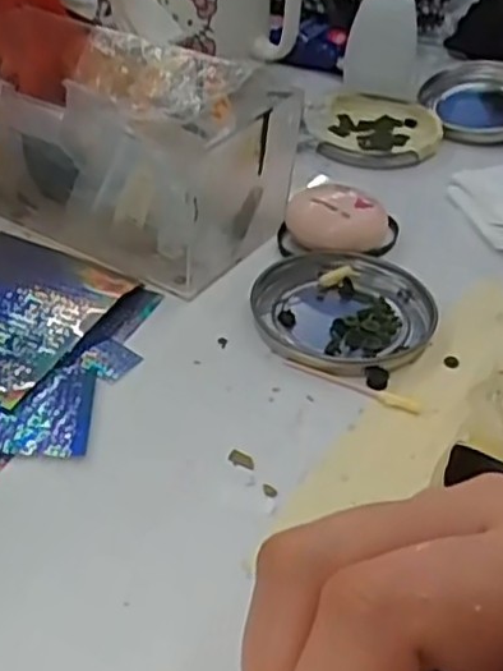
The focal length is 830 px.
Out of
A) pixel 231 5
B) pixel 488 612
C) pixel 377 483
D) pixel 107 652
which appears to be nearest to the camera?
pixel 488 612

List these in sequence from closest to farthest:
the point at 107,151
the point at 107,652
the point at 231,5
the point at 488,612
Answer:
the point at 488,612 < the point at 107,652 < the point at 107,151 < the point at 231,5

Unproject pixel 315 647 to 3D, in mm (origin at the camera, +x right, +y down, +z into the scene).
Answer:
(10, 47, 124)

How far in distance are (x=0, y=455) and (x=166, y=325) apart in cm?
9.9

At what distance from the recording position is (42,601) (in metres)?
0.250

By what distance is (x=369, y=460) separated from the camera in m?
0.305

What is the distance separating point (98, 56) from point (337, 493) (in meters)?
0.262

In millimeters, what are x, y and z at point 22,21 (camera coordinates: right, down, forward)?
(-125, -170, 454)

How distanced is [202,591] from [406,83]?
0.421 metres

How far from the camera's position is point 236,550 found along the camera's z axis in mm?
270

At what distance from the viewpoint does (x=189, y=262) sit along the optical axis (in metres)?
0.371

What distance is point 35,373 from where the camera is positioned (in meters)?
0.326

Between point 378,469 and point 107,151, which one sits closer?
point 378,469

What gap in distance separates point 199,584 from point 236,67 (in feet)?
0.821

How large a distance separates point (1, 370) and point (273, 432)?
0.365ft

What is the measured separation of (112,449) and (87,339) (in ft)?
0.192

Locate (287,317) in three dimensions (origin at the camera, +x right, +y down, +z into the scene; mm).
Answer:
(16, -8, 367)

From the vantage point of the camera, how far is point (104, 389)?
32.7 cm

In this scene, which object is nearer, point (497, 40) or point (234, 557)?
point (234, 557)

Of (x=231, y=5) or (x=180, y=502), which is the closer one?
(x=180, y=502)

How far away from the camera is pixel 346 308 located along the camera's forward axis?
385 millimetres

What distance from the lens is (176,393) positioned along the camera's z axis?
330 mm

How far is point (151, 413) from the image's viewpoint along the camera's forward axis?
0.320 m
